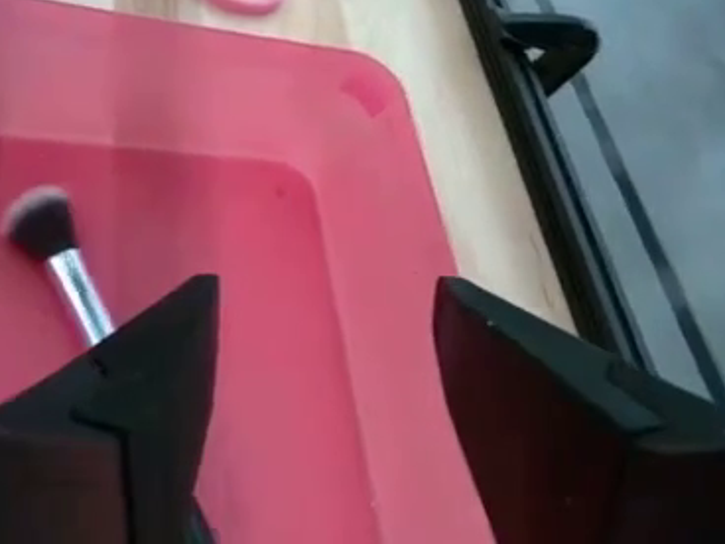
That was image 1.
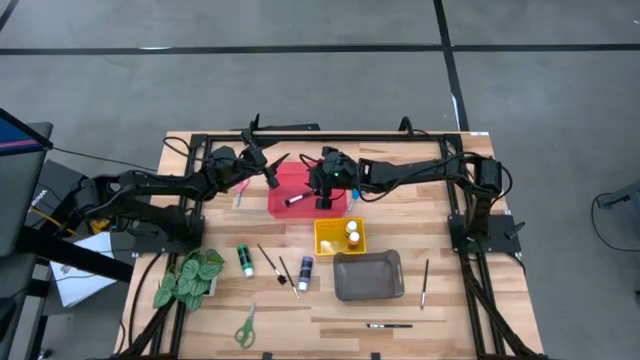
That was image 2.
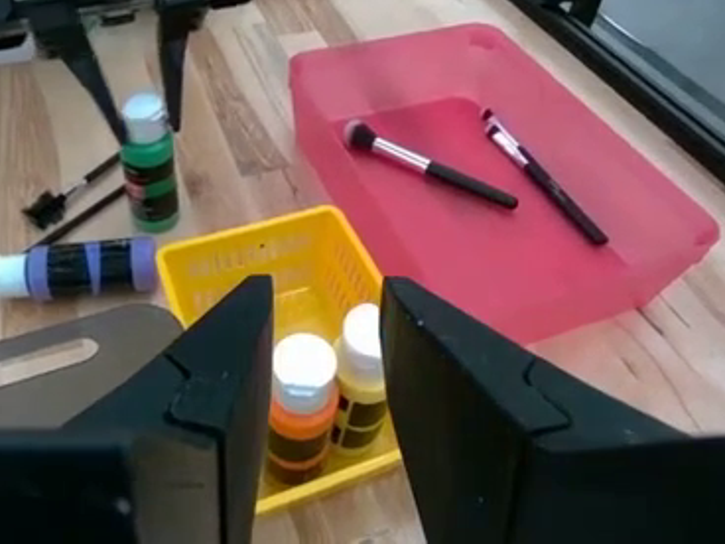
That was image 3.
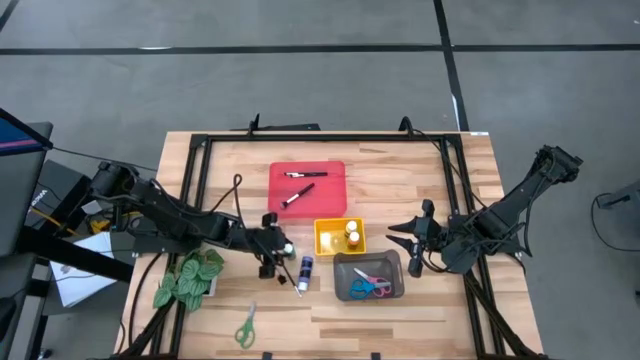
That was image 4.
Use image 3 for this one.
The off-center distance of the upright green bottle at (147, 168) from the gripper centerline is 87 mm to the left.
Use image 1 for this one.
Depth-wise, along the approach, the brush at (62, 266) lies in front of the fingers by 105 mm.
